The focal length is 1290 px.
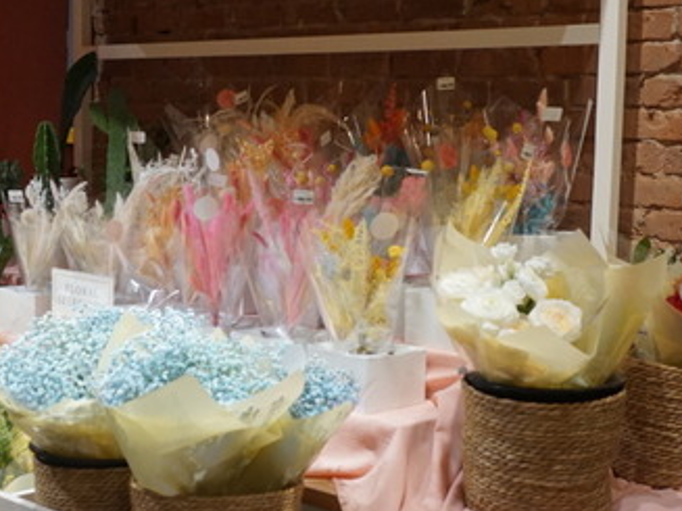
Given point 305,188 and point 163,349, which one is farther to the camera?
point 305,188

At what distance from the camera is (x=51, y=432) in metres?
2.01

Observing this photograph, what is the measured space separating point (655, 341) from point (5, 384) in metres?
1.11

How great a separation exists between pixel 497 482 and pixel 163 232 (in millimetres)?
1013

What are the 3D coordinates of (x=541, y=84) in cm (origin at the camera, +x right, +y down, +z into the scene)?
(46, -39, 299)

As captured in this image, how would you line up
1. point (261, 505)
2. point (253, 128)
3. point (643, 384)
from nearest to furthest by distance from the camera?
point (261, 505)
point (643, 384)
point (253, 128)

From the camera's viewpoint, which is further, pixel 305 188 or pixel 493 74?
pixel 493 74

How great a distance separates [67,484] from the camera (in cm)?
202

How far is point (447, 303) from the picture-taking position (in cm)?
205

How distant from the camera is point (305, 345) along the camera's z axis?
2369 mm

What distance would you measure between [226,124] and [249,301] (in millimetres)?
593

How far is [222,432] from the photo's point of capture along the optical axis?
5.94 feet

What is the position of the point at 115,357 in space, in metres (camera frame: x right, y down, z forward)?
(-0.34, 0.15, 1.93)

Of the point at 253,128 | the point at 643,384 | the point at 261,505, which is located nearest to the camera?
the point at 261,505

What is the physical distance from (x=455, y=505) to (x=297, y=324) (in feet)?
1.72

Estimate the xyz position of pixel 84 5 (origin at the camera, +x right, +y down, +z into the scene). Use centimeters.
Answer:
(-76, -74, 378)

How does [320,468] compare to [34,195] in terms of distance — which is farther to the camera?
[34,195]

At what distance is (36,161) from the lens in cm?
329

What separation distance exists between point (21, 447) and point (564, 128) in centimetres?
137

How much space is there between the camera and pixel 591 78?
114 inches

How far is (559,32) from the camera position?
8.80ft

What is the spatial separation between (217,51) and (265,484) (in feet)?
5.51

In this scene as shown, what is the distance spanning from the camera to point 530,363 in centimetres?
198
